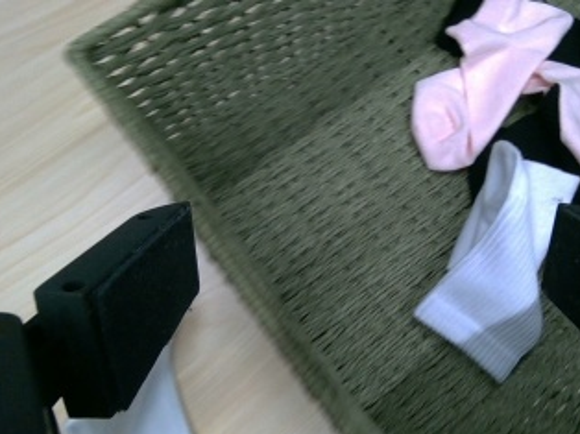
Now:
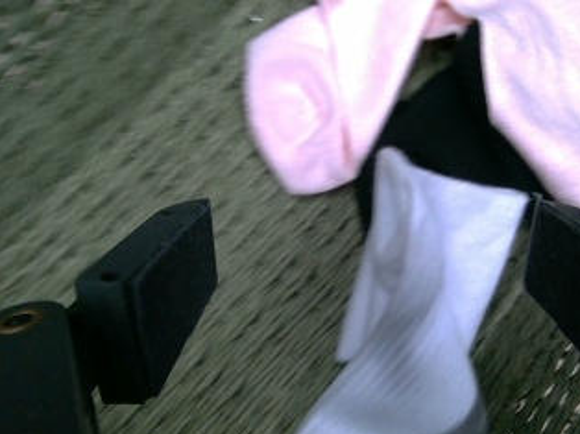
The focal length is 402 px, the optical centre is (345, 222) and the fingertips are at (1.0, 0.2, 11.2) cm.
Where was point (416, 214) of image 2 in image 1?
[517, 171]
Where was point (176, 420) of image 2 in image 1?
[338, 291]
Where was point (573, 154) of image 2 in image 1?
out of view
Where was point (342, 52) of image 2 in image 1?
[471, 94]
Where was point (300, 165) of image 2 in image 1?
[439, 152]
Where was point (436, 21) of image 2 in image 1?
[531, 84]
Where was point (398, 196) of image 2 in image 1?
[506, 163]
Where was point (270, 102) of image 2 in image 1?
[426, 114]
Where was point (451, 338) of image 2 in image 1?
[527, 249]
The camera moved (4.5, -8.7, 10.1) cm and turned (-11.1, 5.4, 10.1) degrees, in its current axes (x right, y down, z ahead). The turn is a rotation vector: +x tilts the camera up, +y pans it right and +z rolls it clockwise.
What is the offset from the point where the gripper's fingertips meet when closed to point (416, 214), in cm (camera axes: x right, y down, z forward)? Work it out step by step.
In image 1: (517, 171)
Lens distortion: small
Corrected for the turn = (517, 171) rotated by (11.1, -5.4, -10.1) degrees = (463, 65)
Shift in y = 65 − 214 = -149 px
Pixels from centre = 65 − 222 = -157 px
Depth = (focal length × move down − pixels from centre × move ahead) ÷ shift = (402 × (-8.7) − (-157) × 10.1) ÷ (-149) = (-3497.4 − (-1585.7)) ÷ (-149) = -1911.7 ÷ (-149) = 12.8 cm
Right of the camera = (x − centre x) × depth ÷ focal length = (416 − 345) × 12.8 ÷ 402 = 2.3 cm
Down from the camera = (y − centre y) × depth ÷ focal length = (214 − 222) × 12.8 ÷ 402 = -0.3 cm
From the fingertips = (right, down, depth) − fingertips = (2.3, -0.3, 12.8) − (1.0, 0.2, 11.2) = (1.3, -0.5, 1.6) cm
If I closed now, would that point be between the fingertips? no
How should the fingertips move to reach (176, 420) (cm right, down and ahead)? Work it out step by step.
In image 1: (338, 291)
Lens distortion: small
Corrected for the turn = (338, 291) rotated by (11.1, -5.4, -10.1) degrees = (306, 216)
Shift in y = 216 − 420 = -204 px
Pixels from centre = 216 − 222 = -6 px
Depth = (focal length × move down − pixels from centre × move ahead) ÷ shift = (402 × (-8.7) − (-6) × 10.1) ÷ (-204) = (-3497.4 − (-60.6)) ÷ (-204) = -3436.8 ÷ (-204) = 16.8 cm
Right of the camera = (x − centre x) × depth ÷ focal length = (176 − 345) × 16.8 ÷ 402 = -7.1 cm
Down from the camera = (y − centre y) × depth ÷ focal length = (420 − 222) × 16.8 ÷ 402 = 8.3 cm
From the fingertips = (right, down, depth) − fingertips = (-7.1, 8.3, 16.8) − (1.0, 0.2, 11.2) = (-8.1, 8.1, 5.6) cm
If I closed now, would that point be between the fingertips? no
